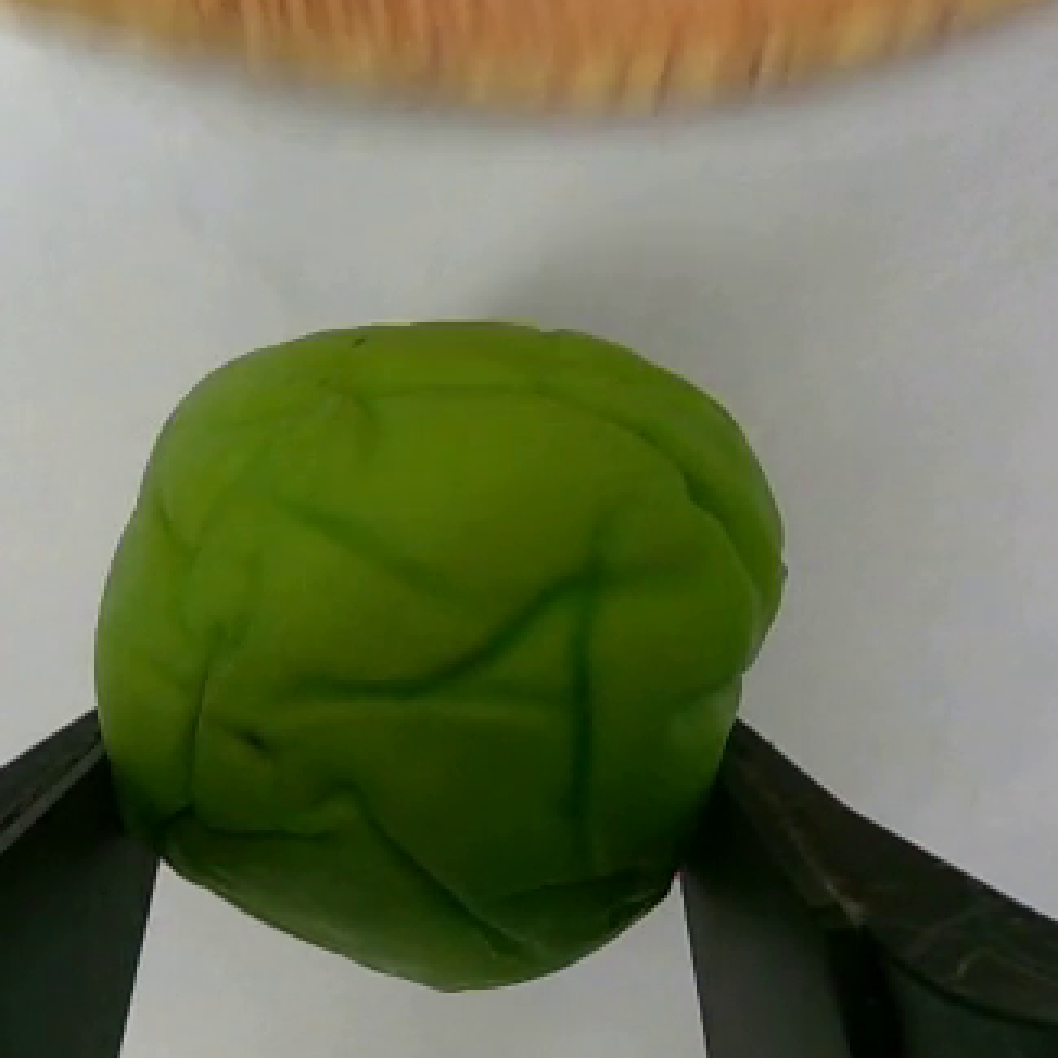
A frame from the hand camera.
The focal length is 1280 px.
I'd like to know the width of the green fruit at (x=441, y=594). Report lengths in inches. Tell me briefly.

The green fruit at (x=441, y=594): about 2.3 inches.

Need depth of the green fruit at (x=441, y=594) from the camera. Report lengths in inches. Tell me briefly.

Maybe 4.1 inches.

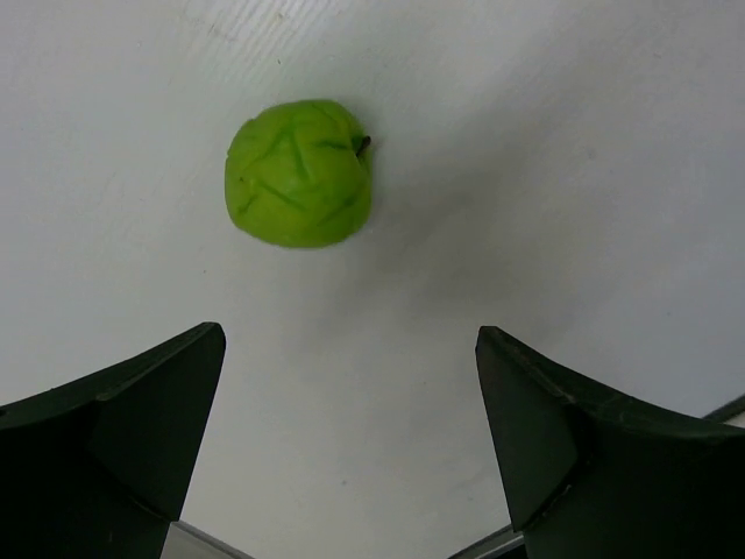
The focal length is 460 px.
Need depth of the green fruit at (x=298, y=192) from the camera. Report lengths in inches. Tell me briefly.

Maybe 7.3 inches.

